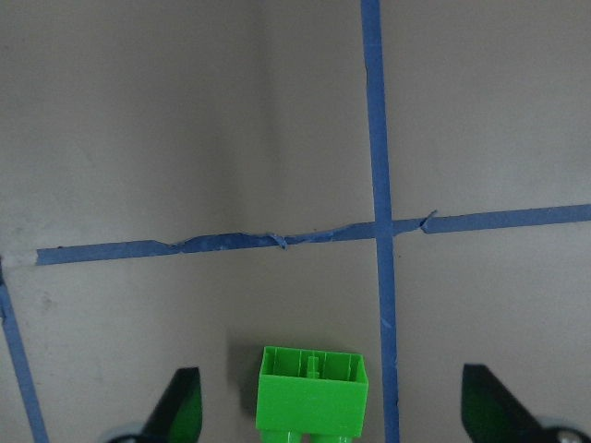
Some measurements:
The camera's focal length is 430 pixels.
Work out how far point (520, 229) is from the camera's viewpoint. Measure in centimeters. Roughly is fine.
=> 25 centimeters
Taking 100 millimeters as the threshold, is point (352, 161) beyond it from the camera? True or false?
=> true
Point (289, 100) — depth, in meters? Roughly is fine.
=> 0.24 meters
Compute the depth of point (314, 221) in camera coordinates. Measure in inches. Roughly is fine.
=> 10 inches
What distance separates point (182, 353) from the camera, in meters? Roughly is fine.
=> 0.27 meters
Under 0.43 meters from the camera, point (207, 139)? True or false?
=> true
